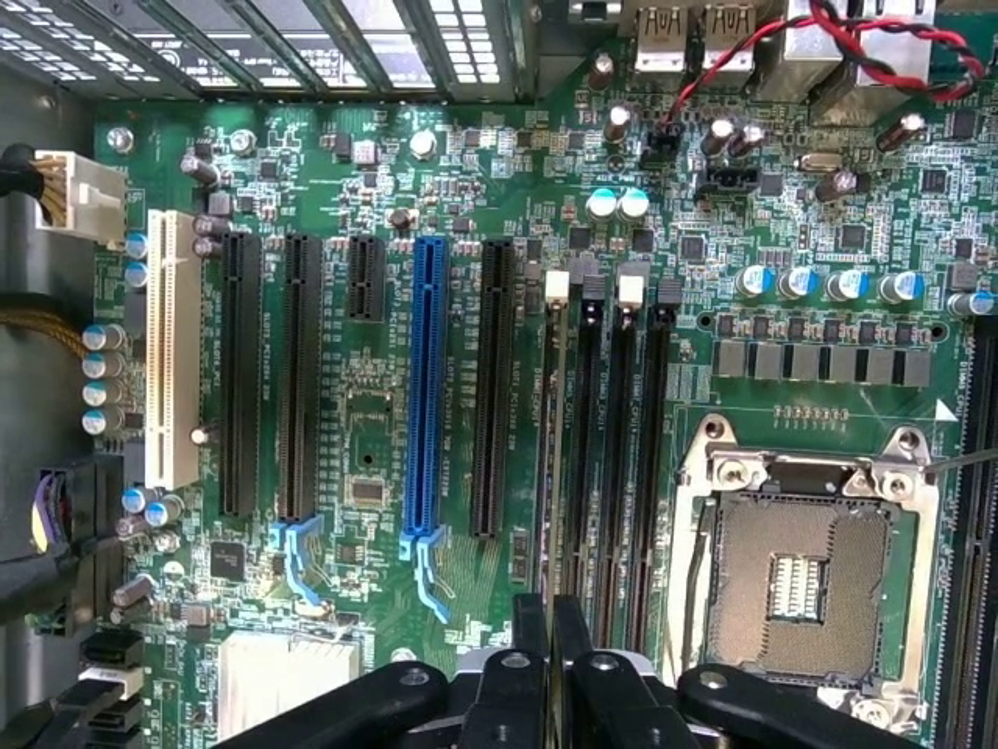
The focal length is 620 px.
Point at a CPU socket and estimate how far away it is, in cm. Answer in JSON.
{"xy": [803, 578], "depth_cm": 18.7}
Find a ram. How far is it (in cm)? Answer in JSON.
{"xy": [555, 451], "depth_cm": 18.9}
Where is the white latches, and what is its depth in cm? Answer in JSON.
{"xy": [559, 286], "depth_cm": 17.2}
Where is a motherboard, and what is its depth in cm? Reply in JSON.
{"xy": [376, 203], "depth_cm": 19.4}
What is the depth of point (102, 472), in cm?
19.6
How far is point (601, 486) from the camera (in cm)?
19.1
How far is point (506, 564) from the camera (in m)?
0.197
